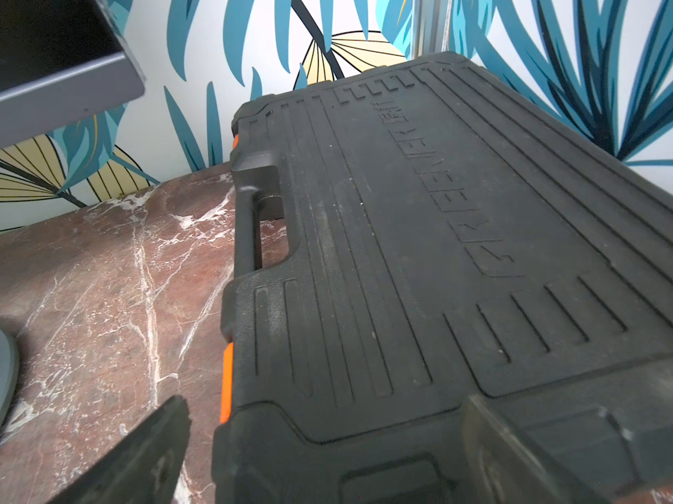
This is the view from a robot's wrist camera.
Input: Estimate the distance between the camera and point [30, 311]. Answer in centimetres.
Output: 27.6 centimetres
Input: For this image, determine the depth of point [400, 107]. Answer in centimetres.
Output: 26.7 centimetres
Input: What depth does the camera see point [632, 198] at in centimetres?
Output: 17.0 centimetres
Input: If you measured from the camera, would point [136, 469] or point [396, 326] be closer?
Output: Point [136, 469]
Input: Of point [636, 187] and point [608, 268], is the latter farther from the camera?
Output: No
